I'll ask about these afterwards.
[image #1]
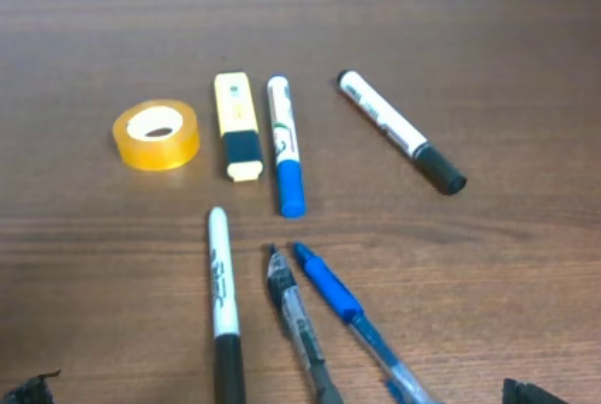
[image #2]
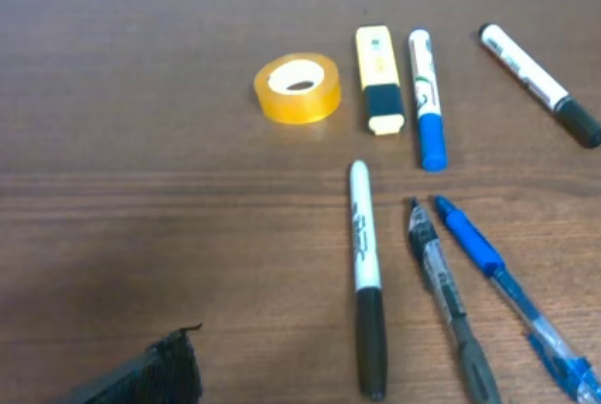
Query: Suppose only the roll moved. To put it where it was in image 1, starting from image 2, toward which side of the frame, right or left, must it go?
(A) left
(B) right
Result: A
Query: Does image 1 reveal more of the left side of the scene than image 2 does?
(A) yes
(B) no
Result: B
